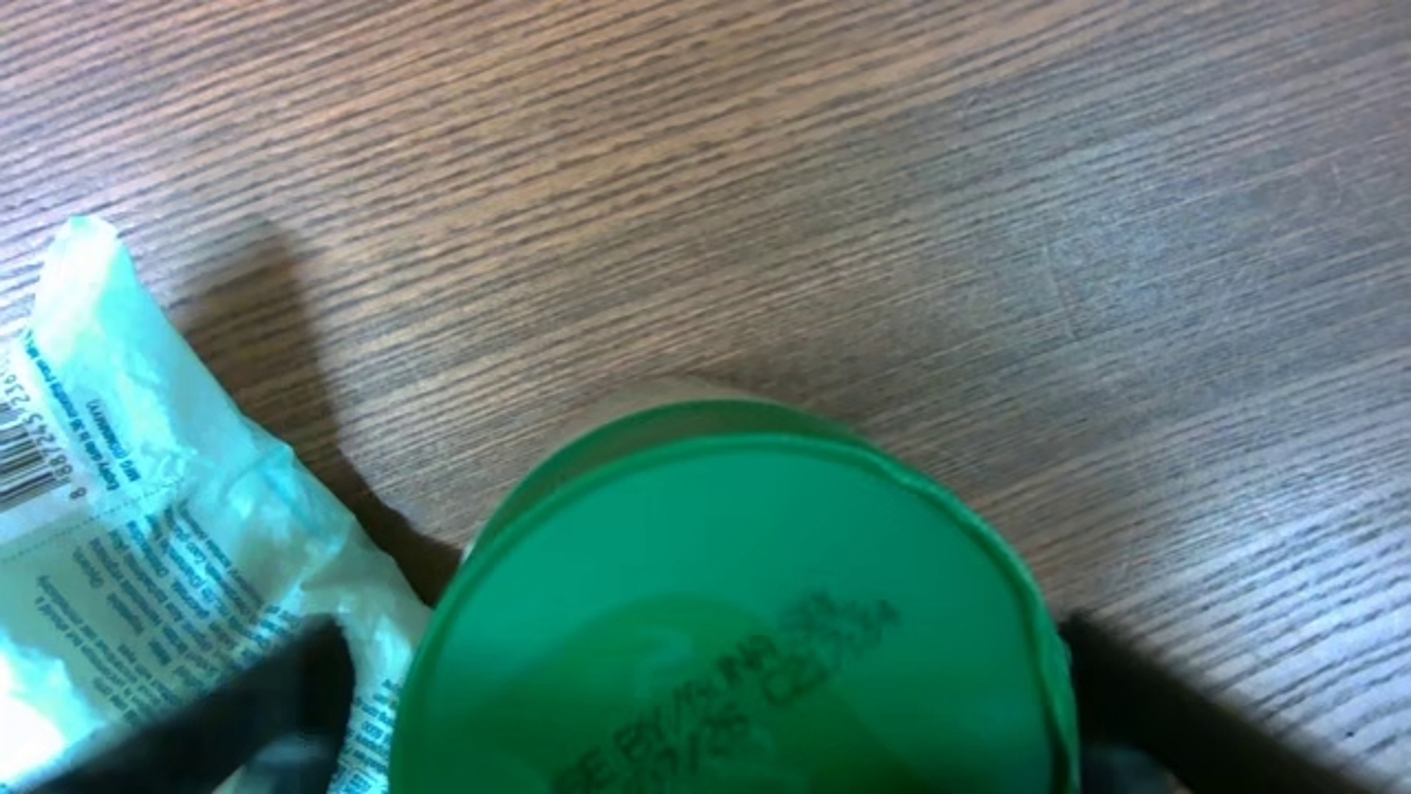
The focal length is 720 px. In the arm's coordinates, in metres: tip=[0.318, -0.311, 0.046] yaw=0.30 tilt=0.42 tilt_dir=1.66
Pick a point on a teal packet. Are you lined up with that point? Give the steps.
Teal packet: at (179, 539)
Spot straight below the gripper: (700, 652)
Gap right in the picture: about -0.082 m
Gap up in the picture: about 0.009 m
Picture right, in the arm's axes = (cos(yaw), sin(yaw)) = (cos(0.30), sin(0.30)) = (0.955, 0.296)
Picture up, in the arm's axes = (-sin(yaw), cos(yaw)) = (-0.296, 0.955)
Move = gap right * picture right + gap up * picture up = -0.082 * (0.955, 0.296) + 0.009 * (-0.296, 0.955) = (-0.081, -0.016) m
Goal = tip + move = (0.318, -0.311) + (-0.081, -0.016) = (0.237, -0.327) m
Length of the move = sqrt((-0.081)^2 + (-0.016)^2) = 0.083 m
Lined up (within 0.02 m)? 0.083 >= 0.02, so no
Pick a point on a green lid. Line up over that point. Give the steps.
Green lid: at (741, 618)
Spot straight below the gripper: (700, 652)
Gap right in the picture: about 0.002 m
Gap up in the picture: about 0.014 m
Picture right, in the arm's axes = (cos(yaw), sin(yaw)) = (cos(0.30), sin(0.30)) = (0.955, 0.296)
Picture up, in the arm's axes = (-sin(yaw), cos(yaw)) = (-0.296, 0.955)
Move = gap right * picture right + gap up * picture up = 0.002 * (0.955, 0.296) + 0.014 * (-0.296, 0.955) = (-0.002, 0.014) m
Goal = tip + move = (0.318, -0.311) + (-0.002, 0.014) = (0.316, -0.297) m
Length of the move = sqrt((-0.002)^2 + 0.014^2) = 0.014 m
Lined up before the move (within 0.02 m)? 0.014 < 0.02, so yes
